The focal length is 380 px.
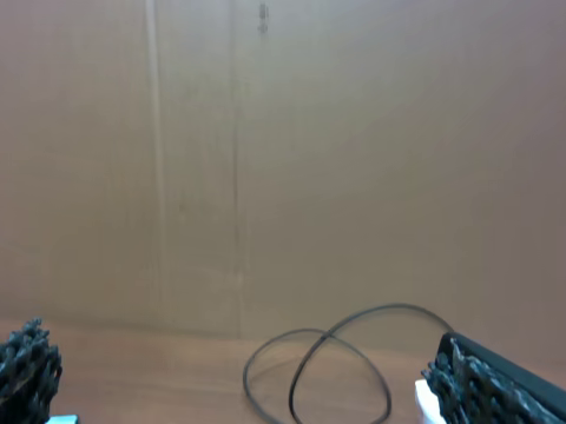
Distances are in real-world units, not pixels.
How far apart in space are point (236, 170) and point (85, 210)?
0.308 meters

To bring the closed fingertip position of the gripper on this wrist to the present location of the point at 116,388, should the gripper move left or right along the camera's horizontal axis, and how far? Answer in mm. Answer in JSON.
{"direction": "left", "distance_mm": 228}

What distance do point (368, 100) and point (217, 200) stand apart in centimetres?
28.9

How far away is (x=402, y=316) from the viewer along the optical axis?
0.633 metres

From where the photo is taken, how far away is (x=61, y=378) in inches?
21.16

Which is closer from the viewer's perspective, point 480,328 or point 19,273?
point 480,328

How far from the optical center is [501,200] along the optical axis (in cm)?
58.3

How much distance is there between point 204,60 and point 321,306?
450mm

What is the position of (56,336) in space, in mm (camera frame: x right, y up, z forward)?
(-418, -230, 671)

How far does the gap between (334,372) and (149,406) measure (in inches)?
10.36

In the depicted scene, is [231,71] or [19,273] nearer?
[231,71]

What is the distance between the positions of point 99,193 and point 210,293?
0.909 feet

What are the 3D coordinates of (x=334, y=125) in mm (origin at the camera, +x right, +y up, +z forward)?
(78, 134, 599)

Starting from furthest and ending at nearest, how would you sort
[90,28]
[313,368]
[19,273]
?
1. [19,273]
2. [90,28]
3. [313,368]

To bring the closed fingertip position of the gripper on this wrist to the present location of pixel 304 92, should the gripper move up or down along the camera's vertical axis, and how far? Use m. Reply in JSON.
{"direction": "up", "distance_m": 0.220}

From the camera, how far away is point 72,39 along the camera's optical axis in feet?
2.107

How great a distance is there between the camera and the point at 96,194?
0.685 meters

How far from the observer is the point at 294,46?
1.924 feet

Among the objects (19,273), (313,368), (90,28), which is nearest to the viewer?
(313,368)

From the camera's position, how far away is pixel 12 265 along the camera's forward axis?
2.443ft

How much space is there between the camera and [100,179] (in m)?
0.679

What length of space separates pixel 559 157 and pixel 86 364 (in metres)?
0.763

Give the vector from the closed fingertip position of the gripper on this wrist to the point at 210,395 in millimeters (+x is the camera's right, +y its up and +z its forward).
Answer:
(-91, -214, 417)

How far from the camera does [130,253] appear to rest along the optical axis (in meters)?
0.692

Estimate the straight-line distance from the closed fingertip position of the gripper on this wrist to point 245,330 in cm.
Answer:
61.1

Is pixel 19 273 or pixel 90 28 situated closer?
pixel 90 28

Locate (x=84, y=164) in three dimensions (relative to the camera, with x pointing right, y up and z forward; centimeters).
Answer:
(-36.8, 8.9, 67.9)
